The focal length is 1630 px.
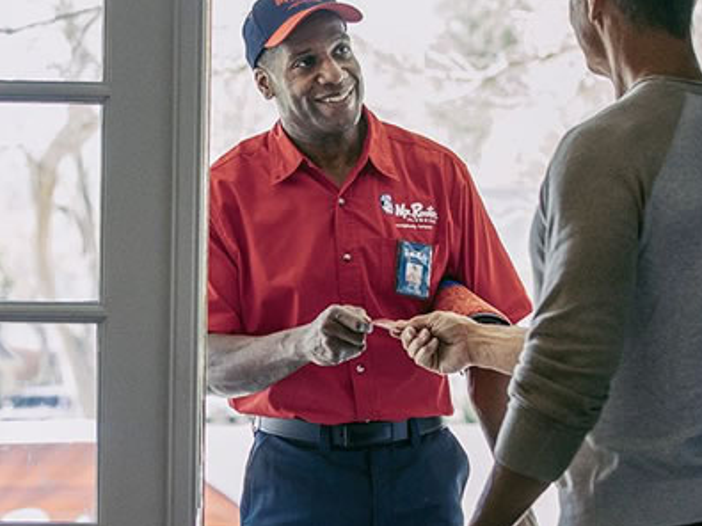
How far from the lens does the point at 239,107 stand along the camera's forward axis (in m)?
5.57

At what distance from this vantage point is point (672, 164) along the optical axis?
8.14 ft

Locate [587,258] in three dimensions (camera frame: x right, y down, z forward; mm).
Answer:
(341, -6, 2423)

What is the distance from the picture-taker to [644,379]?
8.21ft

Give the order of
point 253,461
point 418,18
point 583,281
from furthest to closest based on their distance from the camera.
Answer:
point 418,18, point 253,461, point 583,281

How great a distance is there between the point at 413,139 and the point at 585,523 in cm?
151

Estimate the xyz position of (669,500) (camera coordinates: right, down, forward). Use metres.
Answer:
(0.47, 0.35, 2.46)

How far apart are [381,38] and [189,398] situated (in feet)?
9.25

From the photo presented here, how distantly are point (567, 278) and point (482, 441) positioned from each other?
3169 millimetres

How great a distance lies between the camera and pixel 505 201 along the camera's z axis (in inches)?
224

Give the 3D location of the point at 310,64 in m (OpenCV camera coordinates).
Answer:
(-0.09, -0.45, 3.70)

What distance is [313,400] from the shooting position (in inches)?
138

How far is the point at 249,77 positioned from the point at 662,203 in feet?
10.4

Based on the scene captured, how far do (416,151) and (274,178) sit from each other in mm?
351

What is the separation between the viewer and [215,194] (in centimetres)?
367

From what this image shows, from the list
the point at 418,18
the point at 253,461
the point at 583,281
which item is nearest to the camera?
the point at 583,281

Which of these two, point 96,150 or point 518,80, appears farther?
point 518,80

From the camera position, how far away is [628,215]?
8.02 feet

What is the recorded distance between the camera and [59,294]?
302 centimetres

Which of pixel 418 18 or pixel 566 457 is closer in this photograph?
pixel 566 457

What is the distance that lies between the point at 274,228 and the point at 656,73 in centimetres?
124

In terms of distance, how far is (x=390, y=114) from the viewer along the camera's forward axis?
5.68m
